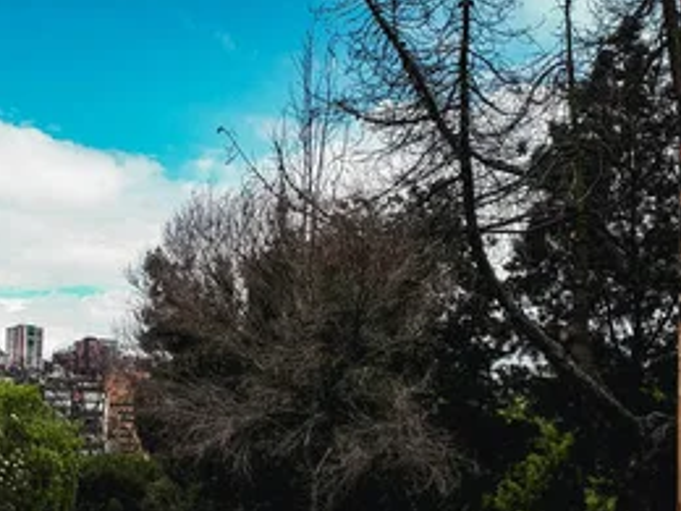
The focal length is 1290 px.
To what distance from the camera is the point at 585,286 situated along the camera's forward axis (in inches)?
738

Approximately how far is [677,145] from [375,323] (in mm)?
4730

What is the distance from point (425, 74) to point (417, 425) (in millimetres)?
4824

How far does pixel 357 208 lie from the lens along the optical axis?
63.4 ft

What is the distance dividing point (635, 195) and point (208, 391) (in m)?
7.19

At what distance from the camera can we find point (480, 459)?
78.6 ft

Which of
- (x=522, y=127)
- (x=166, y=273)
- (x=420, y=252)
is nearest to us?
(x=522, y=127)

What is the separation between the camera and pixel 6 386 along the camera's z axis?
65.6 m

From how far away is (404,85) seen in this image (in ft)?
49.9

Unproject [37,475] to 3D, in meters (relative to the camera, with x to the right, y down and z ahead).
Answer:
(-13.46, 9.79, 56.46)

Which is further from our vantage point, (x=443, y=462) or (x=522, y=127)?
(x=443, y=462)

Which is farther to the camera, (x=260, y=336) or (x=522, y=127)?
(x=260, y=336)

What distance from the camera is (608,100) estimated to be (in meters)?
16.4

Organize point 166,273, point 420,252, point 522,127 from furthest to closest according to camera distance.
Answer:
point 166,273, point 420,252, point 522,127

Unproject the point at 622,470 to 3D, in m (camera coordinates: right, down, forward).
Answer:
(3.93, 3.01, 18.02)

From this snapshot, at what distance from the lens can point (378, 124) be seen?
15370 millimetres

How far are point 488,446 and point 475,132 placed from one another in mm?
9843

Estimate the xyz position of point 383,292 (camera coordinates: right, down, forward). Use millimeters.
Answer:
(602, 518, 18059)

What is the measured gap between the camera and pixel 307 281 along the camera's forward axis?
731 inches

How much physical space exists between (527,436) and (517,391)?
167 centimetres

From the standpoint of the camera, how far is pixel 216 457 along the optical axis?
2188cm

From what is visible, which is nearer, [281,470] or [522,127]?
[522,127]

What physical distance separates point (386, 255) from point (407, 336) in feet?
4.07
